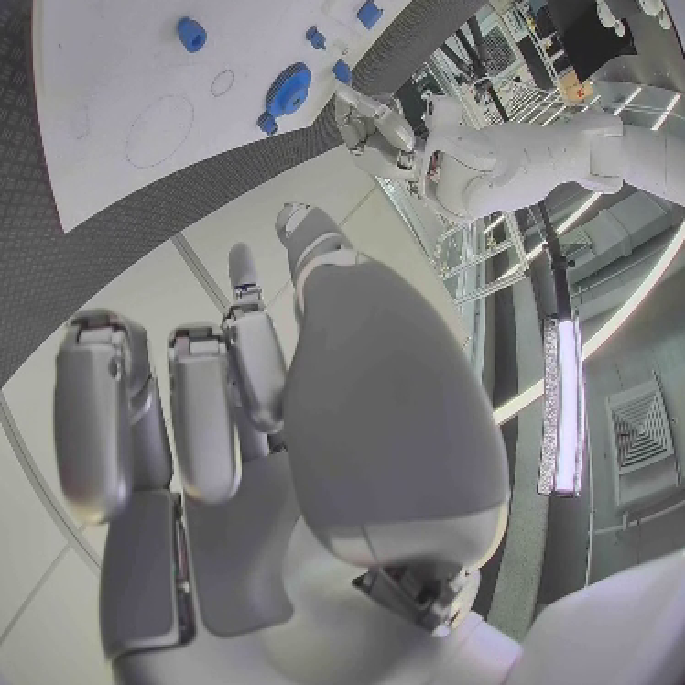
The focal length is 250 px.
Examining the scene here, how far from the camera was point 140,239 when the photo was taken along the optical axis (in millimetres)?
227

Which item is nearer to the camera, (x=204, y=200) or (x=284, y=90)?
(x=284, y=90)

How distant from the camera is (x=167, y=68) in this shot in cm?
9.1

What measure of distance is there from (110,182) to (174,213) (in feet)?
0.473

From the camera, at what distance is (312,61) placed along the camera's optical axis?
206mm

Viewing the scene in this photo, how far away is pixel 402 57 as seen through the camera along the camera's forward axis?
1.202 ft

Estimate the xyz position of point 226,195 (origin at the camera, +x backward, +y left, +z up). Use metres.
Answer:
(-0.349, 0.192, 0.195)

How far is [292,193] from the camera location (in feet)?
3.515

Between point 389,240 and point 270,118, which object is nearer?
point 270,118

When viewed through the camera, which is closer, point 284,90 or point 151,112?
point 151,112

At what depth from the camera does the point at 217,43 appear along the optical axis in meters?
0.104

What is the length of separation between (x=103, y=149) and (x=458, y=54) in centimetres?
98.7

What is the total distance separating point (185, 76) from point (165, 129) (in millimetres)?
43

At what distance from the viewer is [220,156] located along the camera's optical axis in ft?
0.802

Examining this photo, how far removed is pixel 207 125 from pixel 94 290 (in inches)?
8.58

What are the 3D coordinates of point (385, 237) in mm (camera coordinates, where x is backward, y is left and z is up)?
(-1316, -247, 464)

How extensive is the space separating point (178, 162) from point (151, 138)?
0.187 ft

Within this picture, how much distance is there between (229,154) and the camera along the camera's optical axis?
259 mm

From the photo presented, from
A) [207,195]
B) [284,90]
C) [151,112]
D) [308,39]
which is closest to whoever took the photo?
[151,112]

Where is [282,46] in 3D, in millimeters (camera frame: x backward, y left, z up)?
(-155, 48, 218)

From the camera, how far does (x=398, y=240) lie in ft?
4.390

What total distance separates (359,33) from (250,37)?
17.8 cm

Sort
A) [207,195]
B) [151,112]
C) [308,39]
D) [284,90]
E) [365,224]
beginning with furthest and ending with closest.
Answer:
1. [365,224]
2. [207,195]
3. [284,90]
4. [308,39]
5. [151,112]
